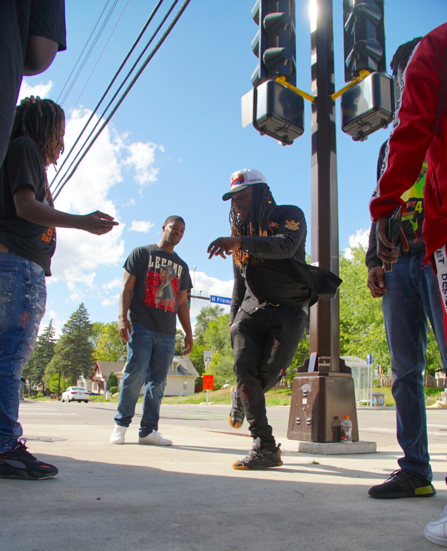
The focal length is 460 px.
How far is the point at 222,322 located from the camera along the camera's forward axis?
7194 centimetres

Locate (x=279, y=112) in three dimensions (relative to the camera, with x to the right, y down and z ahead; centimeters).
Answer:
(58, -166, 466)

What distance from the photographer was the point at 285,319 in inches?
121

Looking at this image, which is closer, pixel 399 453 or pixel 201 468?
pixel 201 468

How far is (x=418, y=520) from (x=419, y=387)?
0.76 m

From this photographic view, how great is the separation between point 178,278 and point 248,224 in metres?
1.65

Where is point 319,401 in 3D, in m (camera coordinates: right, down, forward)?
(0.84, 1.10, 4.00)

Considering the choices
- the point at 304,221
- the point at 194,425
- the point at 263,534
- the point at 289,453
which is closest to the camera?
the point at 263,534

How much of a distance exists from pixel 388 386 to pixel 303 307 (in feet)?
140

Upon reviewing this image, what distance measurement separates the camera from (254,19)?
17.4ft

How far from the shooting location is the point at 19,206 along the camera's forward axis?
228cm

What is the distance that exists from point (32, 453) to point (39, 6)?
8.73 ft

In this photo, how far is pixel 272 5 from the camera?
504 centimetres

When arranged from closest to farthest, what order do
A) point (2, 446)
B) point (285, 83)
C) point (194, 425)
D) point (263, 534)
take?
point (263, 534) → point (2, 446) → point (285, 83) → point (194, 425)

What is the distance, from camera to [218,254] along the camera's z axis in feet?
8.52

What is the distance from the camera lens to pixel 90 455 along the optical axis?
3162 millimetres

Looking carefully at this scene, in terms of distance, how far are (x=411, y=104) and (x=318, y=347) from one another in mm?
2857

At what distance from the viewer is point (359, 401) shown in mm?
24781

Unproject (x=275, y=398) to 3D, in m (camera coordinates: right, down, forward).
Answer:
(3.20, 7.65, 28.31)

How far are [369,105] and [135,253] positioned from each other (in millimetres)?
2771

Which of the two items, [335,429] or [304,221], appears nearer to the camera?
[304,221]

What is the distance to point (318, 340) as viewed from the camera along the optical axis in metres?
4.33

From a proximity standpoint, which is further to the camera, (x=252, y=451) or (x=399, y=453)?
(x=399, y=453)
